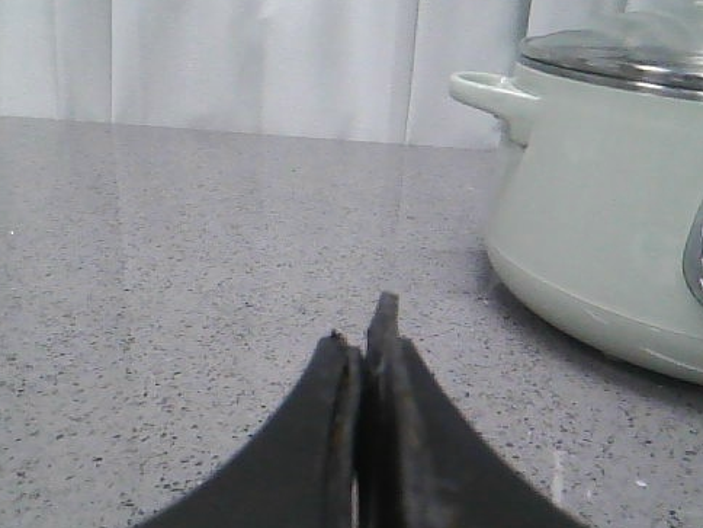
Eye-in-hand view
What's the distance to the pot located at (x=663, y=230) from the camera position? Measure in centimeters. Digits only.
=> 29.1
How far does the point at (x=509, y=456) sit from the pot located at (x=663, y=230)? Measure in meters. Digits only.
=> 0.111
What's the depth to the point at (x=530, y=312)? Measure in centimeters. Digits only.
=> 39.5
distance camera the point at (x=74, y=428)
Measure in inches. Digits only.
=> 10.9
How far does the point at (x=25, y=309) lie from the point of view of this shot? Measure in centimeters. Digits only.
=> 36.6
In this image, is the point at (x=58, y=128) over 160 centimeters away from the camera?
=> no
